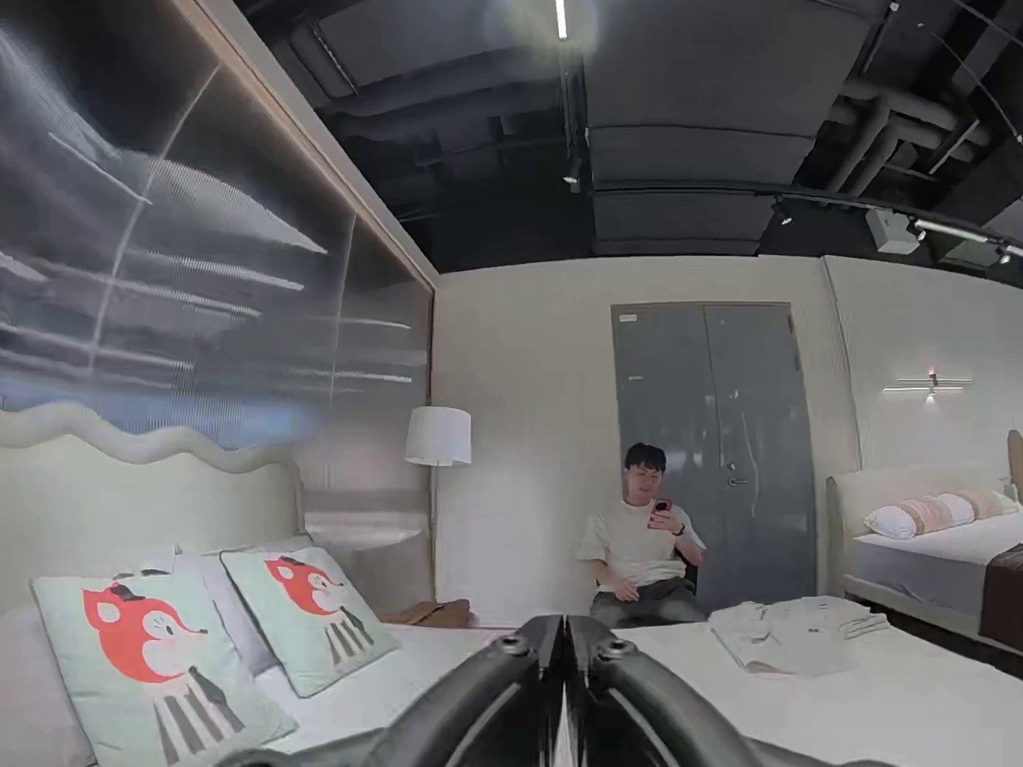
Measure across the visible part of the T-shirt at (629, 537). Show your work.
Real size ~ 48.6 cm
Endpoints: (588, 518), (683, 562)
Apparent size = sqrt((683 - 588)**2 + (562 - 518)**2) = 105 px
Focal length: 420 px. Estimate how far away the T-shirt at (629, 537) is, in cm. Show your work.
Distance from the camera = focal length * real size / apparent size = 420 * 48.6 / 105 = 194.4 cm
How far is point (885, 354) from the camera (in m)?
2.86
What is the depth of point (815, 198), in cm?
222.0
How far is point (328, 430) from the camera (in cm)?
175.4
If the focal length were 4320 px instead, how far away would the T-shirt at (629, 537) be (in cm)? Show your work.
Distance from the camera = focal length * real size / apparent size = 4320 * 48.6 / 105 = 1999.5 cm
